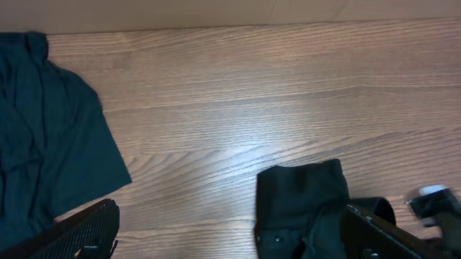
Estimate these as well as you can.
Q1. How much does the wrist need to advance for the fingertips to be even with the black garment located at 63,168? Tell me briefly.
A1. I'd say 9.8in.

Q2. How far is the black garment located at 63,168 laterally from where the fingertips are? Tell me briefly.
A2. 11.1in to the left or so.

